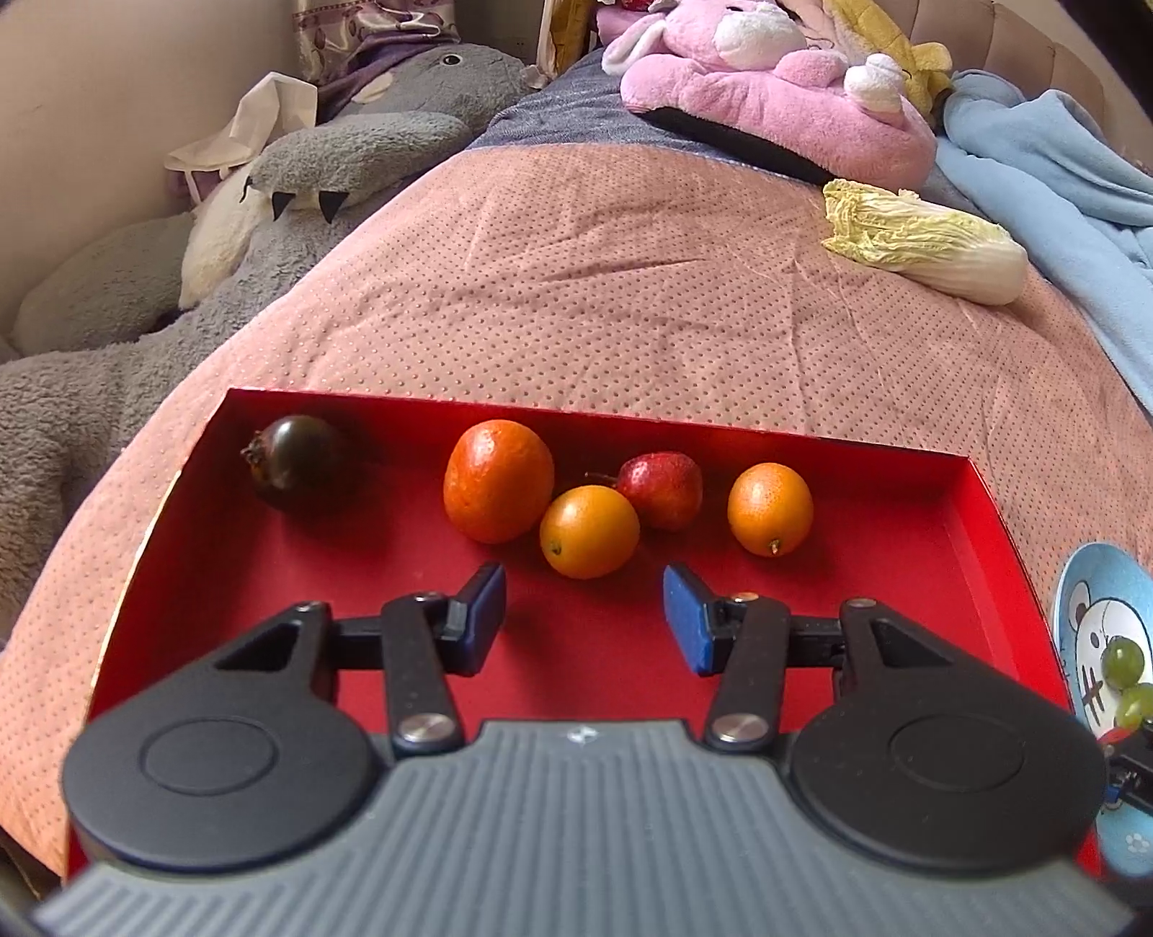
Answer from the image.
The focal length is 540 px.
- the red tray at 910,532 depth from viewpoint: 21.5 centimetres
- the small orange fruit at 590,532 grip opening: 3.3 centimetres
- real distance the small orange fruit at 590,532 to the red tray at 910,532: 15.9 centimetres
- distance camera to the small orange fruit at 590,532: 16.6 centimetres
